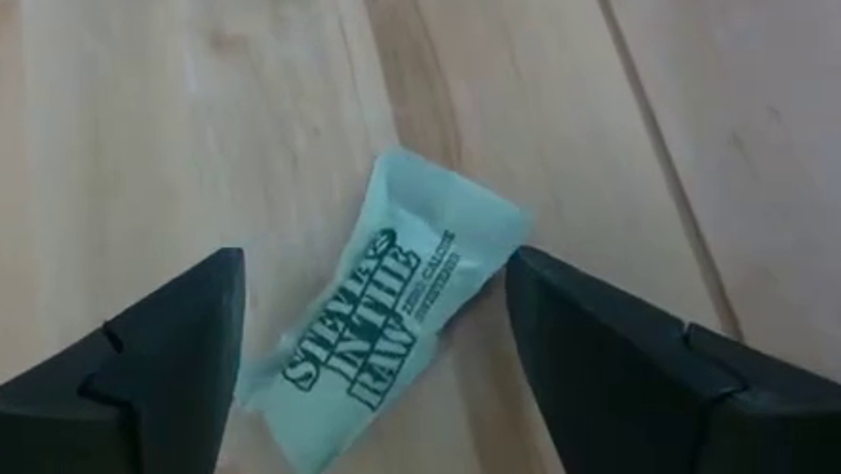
- Relative to the gripper's current aim, how far over and up or down is the packet located at (438,233)?
- 0.8 cm to the right and 0.7 cm up
- What is the distance between the camera and the packet located at (438,233)?
(A) 3.0 cm (B) 5.7 cm (C) 21.3 cm (D) 11.1 cm
- (D) 11.1 cm
